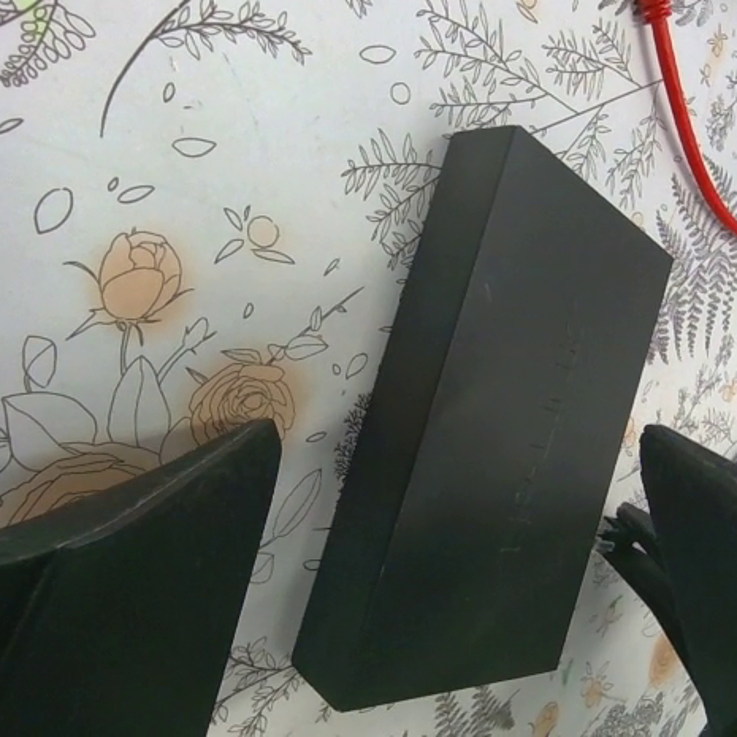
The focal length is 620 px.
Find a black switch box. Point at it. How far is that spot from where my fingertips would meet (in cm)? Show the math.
Where the fingertips would meet: at (457, 437), depth ≈ 14.9 cm
Black switch box: at (469, 511), depth ≈ 17.8 cm
Forward = object depth − fingertip depth = 17.8 − 14.9 = 2.9 cm
Right of the fingertips ≈ 0.3 cm
Down from the fingertips ≈ 2.5 cm
Total distance = √(forward² + right² + down²) = √(2.9² + 0.3² + 2.5²) = 3.8 cm
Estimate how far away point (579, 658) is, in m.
0.29
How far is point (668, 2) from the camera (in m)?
0.23
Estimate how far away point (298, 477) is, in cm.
16.5
